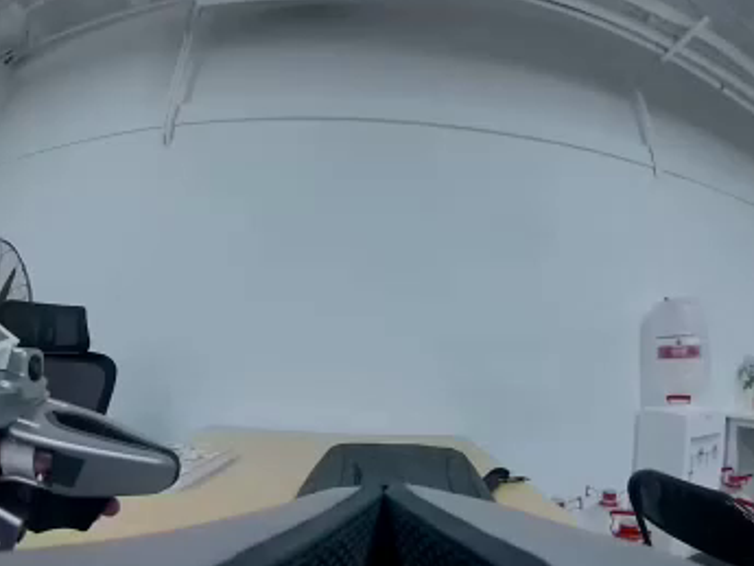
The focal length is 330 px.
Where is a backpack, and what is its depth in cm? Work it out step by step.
Location: (383, 473)
Endpoints: (314, 468), (478, 471)
Span in pixels = √((478 − 314)² + (471 − 468)²) = 164 px
Physical span ≈ 32.3 cm
Distance from the camera = focal length × physical span / span in pixels = 330 × 32.3 / 164 = 65.0 cm
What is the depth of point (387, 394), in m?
1.191
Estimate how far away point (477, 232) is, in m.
1.256
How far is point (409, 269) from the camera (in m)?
1.228
